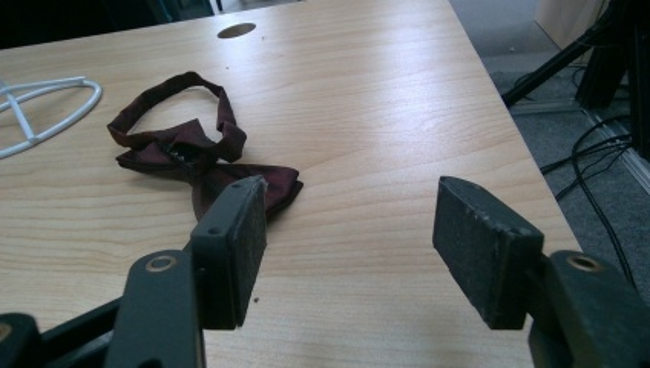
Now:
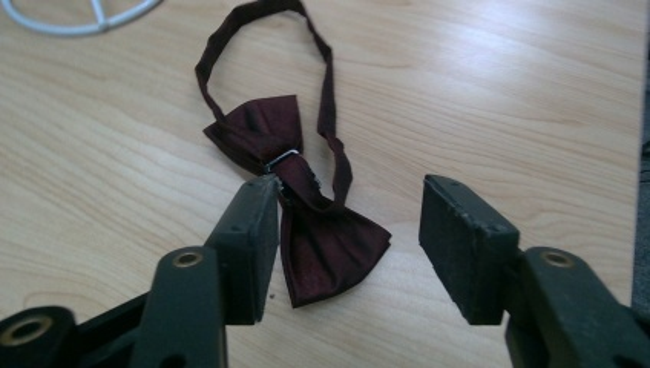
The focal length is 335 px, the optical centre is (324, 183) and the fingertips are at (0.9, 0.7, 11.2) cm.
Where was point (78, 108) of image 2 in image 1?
[5, 197]
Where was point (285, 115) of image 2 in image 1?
[190, 132]
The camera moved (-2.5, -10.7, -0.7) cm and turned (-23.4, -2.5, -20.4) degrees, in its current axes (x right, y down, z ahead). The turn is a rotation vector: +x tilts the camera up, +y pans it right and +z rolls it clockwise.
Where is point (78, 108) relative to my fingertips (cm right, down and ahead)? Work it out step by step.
Match in image 1: (5, 197)
Lens distortion: small
Without the rotation = (5, 197) rotated by (23.4, 2.5, 20.4) degrees = (31, -67)
Parallax in y = -67 − 108 = -175 px
Pixels from centre = -67 − 183 = -250 px
Depth = (focal length × move down − pixels from centre × move ahead) ÷ parallax = (335 × (-10.7) − (-250) × (-0.7)) ÷ (-175) = (-3584.5 − 175) ÷ (-175) = -3759.5 ÷ (-175) = 21.5 cm
Right of the camera ≈ -16.0 cm
Down from the camera ≈ -4.9 cm
From the fingertips = (right, down, depth) − fingertips = (-16.0, -4.9, 21.5) − (0.9, 0.7, 11.2) = (-16.9, -5.6, 10.3) cm
Between the fingers? no
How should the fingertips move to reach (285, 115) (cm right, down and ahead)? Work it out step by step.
Match in image 1: (190, 132)
Lens distortion: small
Without the rotation = (190, 132) rotated by (23.4, 2.5, 20.4) degrees = (240, -75)
Parallax in y = -75 − 115 = -190 px
Pixels from centre = -75 − 183 = -258 px
Depth = (focal length × move down − pixels from centre × move ahead) ÷ parallax = (335 × (-10.7) − (-258) × (-0.7)) ÷ (-190) = (-3584.5 − 180.6) ÷ (-190) = -3765.1 ÷ (-190) = 19.8 cm
Right of the camera = (x − centre x) × depth ÷ focal length = (285 − 324) × 19.8 ÷ 335 = -2.3 cm
Down from the camera = (y − centre y) × depth ÷ focal length = (115 − 183) × 19.8 ÷ 335 = -4.0 cm
From the fingertips = (right, down, depth) − fingertips = (-2.3, -4.0, 19.8) − (0.9, 0.7, 11.2) = (-3.2, -4.7, 8.6) cm
Between the fingers? no
